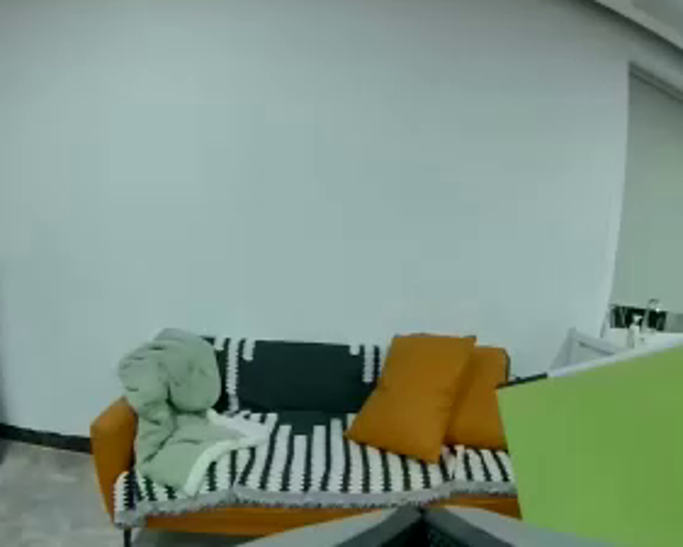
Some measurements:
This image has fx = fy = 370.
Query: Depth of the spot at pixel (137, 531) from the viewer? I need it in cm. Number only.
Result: 112.3
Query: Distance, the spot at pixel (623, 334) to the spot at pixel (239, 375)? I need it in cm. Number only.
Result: 185.4
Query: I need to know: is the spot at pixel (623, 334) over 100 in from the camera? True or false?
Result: false
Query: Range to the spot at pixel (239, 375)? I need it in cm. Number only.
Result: 156.0
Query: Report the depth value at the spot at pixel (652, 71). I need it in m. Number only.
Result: 1.733
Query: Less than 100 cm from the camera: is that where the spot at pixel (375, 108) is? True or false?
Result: false
